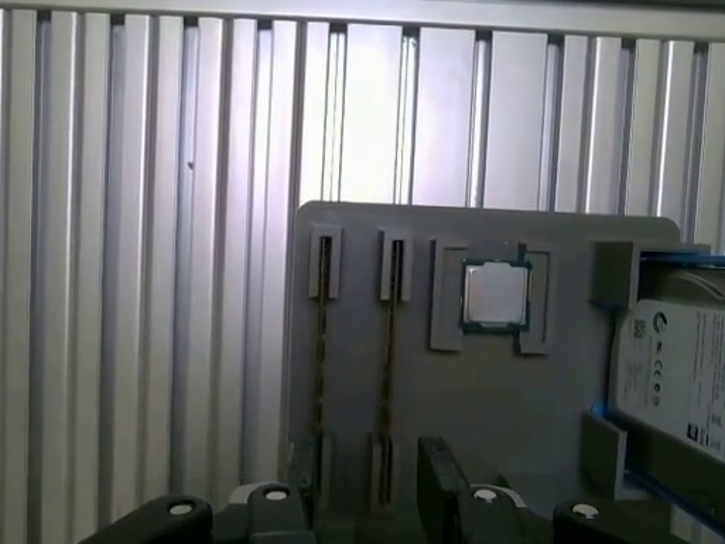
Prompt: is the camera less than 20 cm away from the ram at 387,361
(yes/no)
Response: no

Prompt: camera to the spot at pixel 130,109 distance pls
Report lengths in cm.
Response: 29.5 cm

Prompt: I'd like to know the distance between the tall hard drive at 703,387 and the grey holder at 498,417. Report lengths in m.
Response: 0.102 m

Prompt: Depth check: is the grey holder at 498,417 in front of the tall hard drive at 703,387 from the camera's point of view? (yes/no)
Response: no

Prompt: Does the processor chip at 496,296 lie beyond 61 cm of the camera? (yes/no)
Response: no

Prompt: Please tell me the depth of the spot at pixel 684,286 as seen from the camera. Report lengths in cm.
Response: 24.9 cm

